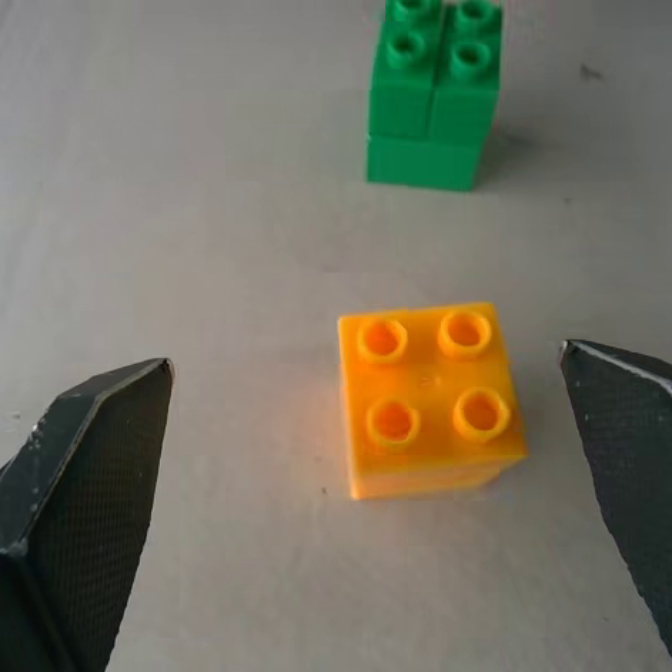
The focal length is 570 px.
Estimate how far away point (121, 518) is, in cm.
7.7
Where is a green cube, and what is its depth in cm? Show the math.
Location: (397, 161)
Endpoints: (367, 158), (475, 169)
Apparent span = √((475 - 367)² + (169 - 158)²) = 109 px
Physical span ≈ 3.0 cm
Distance from the camera = focal length × physical span / apparent span = 570 × 3.0 / 109 = 15.7 cm
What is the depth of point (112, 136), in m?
0.18
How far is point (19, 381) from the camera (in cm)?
14.9
